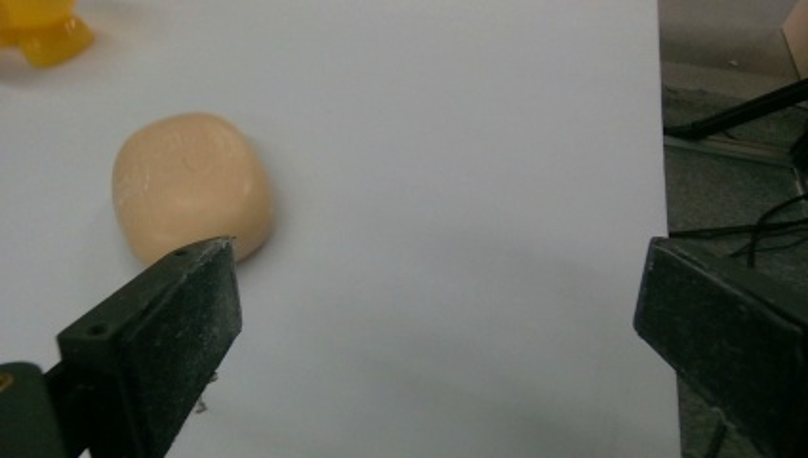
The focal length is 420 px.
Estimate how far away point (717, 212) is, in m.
0.714
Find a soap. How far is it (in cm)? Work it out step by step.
Location: (191, 189)
Edge pixels: (112, 192), (268, 182)
Size in the image = √((268 - 112)² + (192 - 182)²) = 156 px
Real size ≈ 5.8 cm
Distance from the camera = focal length × real size / size in the image = 420 × 5.8 / 156 = 15.6 cm
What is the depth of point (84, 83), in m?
0.259
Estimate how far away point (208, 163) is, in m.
0.161
